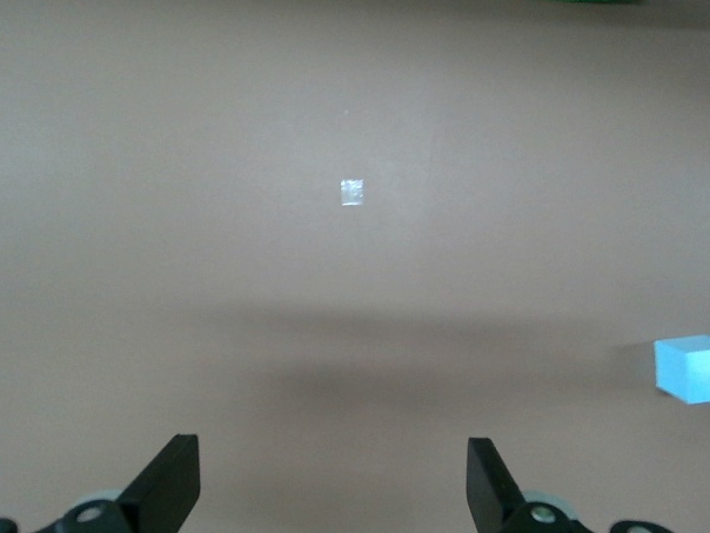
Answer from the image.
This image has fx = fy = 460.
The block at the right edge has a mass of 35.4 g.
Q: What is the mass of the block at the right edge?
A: 35.4 g
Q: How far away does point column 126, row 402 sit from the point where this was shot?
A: 57.3 centimeters
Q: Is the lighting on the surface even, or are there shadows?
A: Uneven, with soft shadows
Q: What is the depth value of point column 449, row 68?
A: 53.2 centimeters
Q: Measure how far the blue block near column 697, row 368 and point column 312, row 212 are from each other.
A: 48.1 centimeters
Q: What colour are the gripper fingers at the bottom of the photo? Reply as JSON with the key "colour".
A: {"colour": "black"}
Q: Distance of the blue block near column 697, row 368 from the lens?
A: 50.9 centimeters
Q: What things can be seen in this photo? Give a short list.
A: Two gripper fingers, a block, a small shiny square, part of something at the top edge
